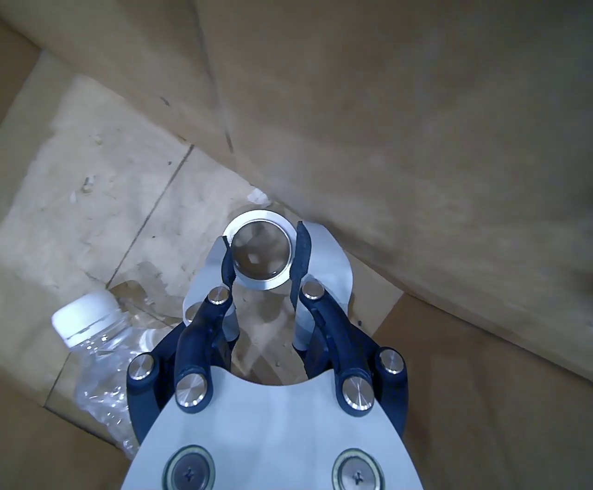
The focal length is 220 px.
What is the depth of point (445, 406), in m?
0.104
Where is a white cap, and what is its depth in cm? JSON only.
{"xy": [93, 312], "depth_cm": 11.7}
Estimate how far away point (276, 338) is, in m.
0.160
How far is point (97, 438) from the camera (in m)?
0.155
